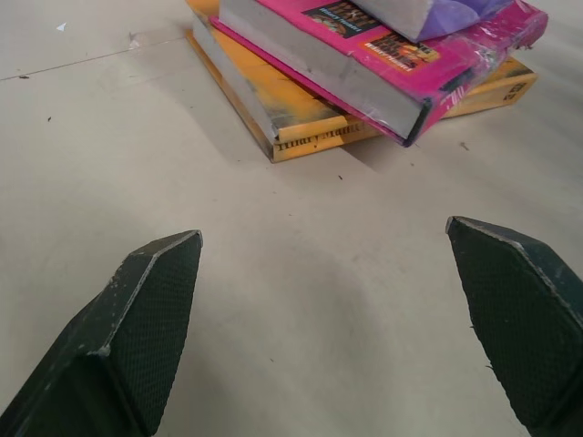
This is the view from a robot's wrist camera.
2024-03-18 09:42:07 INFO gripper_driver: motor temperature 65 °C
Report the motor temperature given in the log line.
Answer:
The motor temperature is 65 °C.
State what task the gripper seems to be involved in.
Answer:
It seems to be picking up or stacking books.
Between the spot at (375, 412) and the spot at (374, 240), which is at greater depth?
Answer:
spot at (374, 240)
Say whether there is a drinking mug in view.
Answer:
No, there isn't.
What distance is there between the spot at (246, 197) and the yellow-orange book at (272, 104) in centimeters? Digits only.
Answer:
5.3
What's the distance to the yellow-orange book at (272, 104) from the camera position in centimeters? Digits only.
Answer:
18.9
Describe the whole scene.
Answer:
A pale, slightly dirty surface fills most of the view, with small dark specks scattered on it. At the top is a stack with a yellow-orange book under a bright pink one, and a partly visible pale and purple item on top. Two dark, textured gripper fingers reach in from the lower left and right, with nothing between them.
